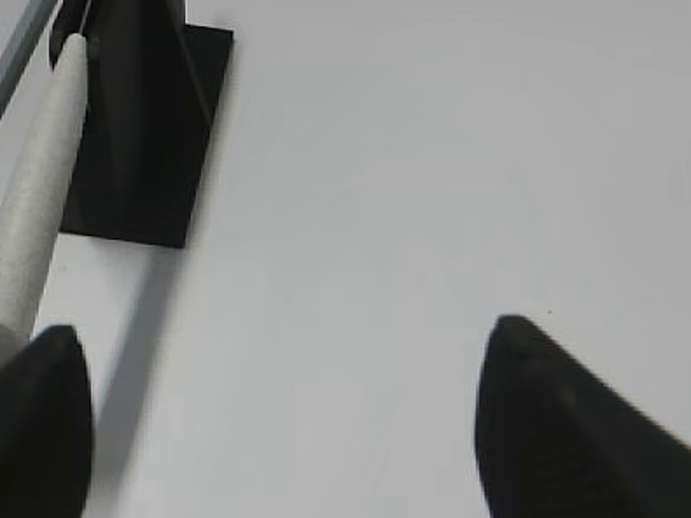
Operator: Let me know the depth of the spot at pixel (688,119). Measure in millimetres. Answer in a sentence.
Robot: The spot at pixel (688,119) sits about 498 millimetres away.
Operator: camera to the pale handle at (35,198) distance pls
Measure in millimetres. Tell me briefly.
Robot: About 277 millimetres.
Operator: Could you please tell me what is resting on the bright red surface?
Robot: The surface is actually whitish-grey, not red.
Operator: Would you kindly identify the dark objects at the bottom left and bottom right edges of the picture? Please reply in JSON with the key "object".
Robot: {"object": "gripper fingers"}
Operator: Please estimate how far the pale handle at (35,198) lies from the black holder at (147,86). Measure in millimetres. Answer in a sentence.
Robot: It comes to 140 millimetres.
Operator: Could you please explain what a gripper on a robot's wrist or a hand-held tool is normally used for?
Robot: It is normally used for grasping, holding and moving objects.
